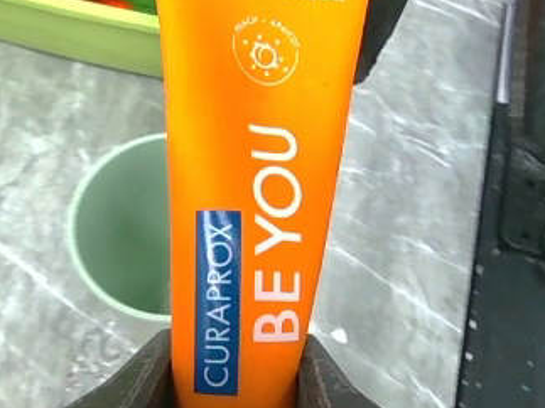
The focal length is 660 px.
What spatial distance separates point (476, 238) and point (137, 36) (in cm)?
24.9

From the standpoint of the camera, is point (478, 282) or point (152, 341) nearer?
point (152, 341)

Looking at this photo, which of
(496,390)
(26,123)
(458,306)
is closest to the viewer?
(496,390)

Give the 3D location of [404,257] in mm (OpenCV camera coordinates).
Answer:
(83, 34, 419)

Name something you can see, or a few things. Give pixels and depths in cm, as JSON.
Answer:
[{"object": "green cup", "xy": [125, 231], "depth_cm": 32.1}, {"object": "toothpaste", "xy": [260, 164], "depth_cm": 11.9}]

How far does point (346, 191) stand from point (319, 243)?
321 mm

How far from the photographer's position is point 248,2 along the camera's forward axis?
0.127 m

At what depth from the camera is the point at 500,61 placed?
19.89 inches

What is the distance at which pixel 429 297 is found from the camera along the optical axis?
1.332ft

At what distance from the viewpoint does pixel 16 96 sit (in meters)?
0.459

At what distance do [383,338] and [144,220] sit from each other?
161 millimetres

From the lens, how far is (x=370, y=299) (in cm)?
40.3

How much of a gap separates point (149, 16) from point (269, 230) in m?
0.311

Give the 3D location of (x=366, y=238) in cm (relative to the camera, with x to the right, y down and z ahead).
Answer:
(6.0, 2.3, 42.3)

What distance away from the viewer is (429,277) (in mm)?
413

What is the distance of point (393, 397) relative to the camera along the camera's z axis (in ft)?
1.226

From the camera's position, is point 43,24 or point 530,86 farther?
point 43,24

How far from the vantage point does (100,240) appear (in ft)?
0.968
